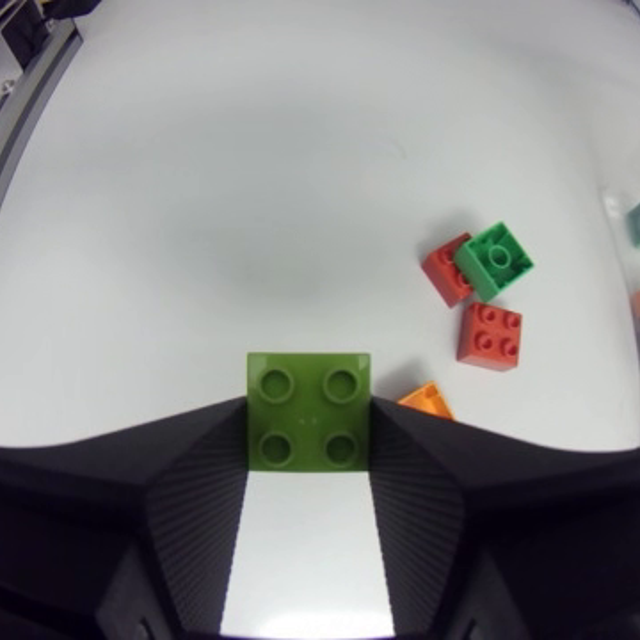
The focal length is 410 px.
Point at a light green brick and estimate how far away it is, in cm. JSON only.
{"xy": [308, 413], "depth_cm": 9.8}
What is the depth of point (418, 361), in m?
0.22
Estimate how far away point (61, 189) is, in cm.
25.6
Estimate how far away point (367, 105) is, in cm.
28.5
